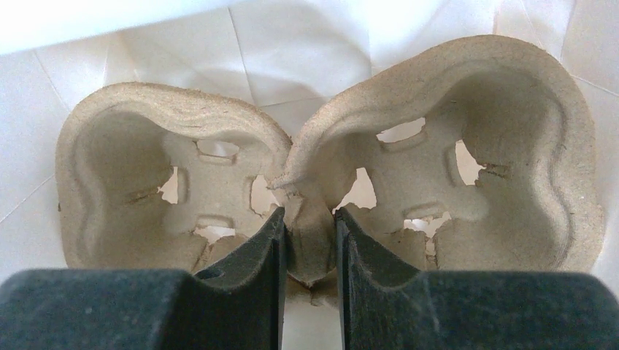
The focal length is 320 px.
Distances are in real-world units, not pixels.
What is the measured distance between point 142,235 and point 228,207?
0.146ft

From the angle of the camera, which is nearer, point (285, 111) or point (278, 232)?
point (278, 232)

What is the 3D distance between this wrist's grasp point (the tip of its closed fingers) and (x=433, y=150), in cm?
6.6

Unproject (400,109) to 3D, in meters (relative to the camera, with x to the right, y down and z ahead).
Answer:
(0.030, -0.025, 0.111)

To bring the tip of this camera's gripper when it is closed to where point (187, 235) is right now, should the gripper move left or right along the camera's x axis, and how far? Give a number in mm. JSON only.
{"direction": "left", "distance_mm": 70}

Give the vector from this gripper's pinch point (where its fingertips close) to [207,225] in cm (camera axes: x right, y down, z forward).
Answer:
(-5.9, 1.0, 2.7)

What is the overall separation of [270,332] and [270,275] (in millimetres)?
15

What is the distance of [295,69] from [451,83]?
105 mm

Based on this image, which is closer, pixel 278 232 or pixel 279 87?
pixel 278 232

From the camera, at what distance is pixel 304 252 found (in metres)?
0.131

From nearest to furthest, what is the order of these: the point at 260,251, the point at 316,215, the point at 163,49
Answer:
the point at 260,251 < the point at 316,215 < the point at 163,49

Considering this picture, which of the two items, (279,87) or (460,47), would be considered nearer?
(460,47)

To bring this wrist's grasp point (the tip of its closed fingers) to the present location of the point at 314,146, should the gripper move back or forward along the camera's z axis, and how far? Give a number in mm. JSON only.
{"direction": "back", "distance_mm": 34}

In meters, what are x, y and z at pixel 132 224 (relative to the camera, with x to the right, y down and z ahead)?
(-0.090, 0.022, 0.156)

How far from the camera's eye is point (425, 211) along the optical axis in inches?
6.44

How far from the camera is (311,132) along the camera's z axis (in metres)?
0.115

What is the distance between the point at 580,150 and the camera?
11.1 centimetres

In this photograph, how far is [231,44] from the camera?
181mm

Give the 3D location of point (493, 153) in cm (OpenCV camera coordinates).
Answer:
(7.9, -1.2, 14.0)

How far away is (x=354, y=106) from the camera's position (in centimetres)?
11.2

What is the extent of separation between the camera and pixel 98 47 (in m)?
0.180

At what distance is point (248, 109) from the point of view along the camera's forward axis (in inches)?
4.75

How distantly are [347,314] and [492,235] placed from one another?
95 mm

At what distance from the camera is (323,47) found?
181mm

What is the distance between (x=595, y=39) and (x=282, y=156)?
0.189 metres

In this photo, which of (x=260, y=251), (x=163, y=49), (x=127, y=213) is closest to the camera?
(x=260, y=251)
